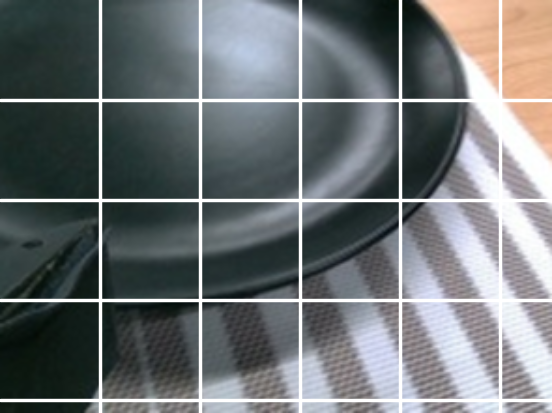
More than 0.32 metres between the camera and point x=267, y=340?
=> No
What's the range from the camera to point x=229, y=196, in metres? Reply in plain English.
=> Close to 0.201 metres.
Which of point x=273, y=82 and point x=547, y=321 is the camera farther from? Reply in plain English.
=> Point x=273, y=82, I'd say.
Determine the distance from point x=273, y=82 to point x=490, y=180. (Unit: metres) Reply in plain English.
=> 0.094 metres
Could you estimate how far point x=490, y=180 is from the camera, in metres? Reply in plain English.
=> 0.217 metres.
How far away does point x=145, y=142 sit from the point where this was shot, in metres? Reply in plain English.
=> Its depth is about 0.216 metres.
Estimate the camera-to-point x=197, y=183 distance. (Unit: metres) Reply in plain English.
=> That's 0.205 metres.
